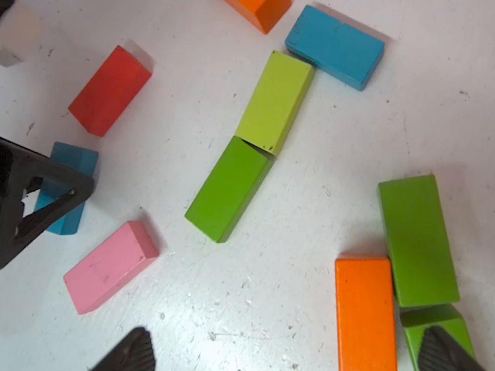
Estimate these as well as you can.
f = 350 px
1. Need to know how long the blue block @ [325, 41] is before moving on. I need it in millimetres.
60 millimetres
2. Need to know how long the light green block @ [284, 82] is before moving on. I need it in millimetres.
60 millimetres
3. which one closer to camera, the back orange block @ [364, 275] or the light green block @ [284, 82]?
the back orange block
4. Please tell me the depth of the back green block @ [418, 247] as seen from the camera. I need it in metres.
0.18 metres
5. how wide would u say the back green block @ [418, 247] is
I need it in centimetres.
3 centimetres
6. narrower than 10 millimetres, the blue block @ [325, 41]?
no
